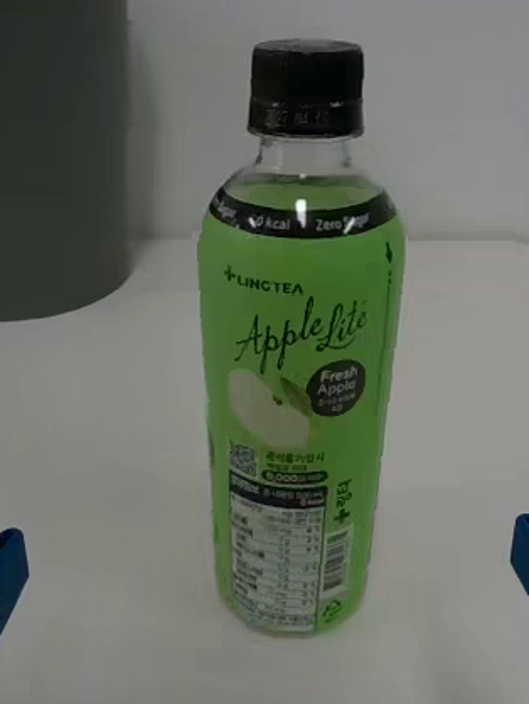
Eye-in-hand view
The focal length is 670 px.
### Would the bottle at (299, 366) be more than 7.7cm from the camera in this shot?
yes

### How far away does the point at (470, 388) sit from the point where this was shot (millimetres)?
401mm

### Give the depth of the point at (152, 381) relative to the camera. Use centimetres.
40.5cm

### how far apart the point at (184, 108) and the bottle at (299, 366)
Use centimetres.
44.2cm

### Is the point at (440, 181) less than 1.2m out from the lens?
yes

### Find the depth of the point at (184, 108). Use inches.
22.2in

